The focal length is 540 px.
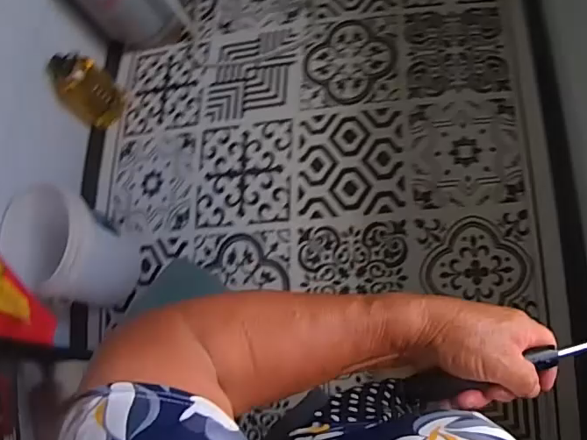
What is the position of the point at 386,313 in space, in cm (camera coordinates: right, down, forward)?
(6.1, 6.3, 35.7)

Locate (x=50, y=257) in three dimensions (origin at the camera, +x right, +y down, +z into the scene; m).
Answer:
(-0.658, 0.101, 1.338)

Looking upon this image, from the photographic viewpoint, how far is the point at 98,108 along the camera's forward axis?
1.78 meters

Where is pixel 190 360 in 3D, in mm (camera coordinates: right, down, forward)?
(-67, 85, 325)

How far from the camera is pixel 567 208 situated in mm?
1299

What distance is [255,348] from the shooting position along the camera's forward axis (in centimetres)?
33.9

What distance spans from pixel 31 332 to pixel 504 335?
1.14 m

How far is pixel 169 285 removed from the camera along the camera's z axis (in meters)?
1.59

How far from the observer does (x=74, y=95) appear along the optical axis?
67.17 inches

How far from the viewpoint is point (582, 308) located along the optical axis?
1208mm

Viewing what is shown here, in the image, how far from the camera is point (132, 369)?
0.32 meters

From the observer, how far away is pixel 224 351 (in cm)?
33.4

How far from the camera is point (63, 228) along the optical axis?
51.57 inches

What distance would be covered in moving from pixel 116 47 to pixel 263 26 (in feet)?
2.16

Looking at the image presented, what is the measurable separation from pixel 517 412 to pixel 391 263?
20.29 inches
